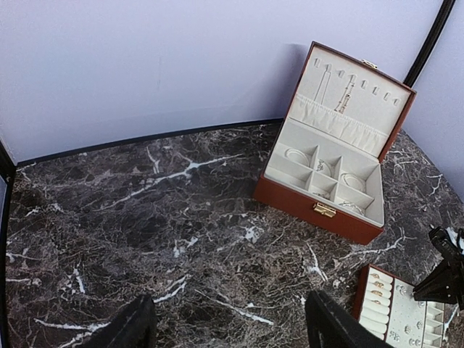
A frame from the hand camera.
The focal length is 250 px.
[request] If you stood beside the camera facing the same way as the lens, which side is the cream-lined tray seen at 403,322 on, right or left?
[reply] right
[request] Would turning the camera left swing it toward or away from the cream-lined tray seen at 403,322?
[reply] away from
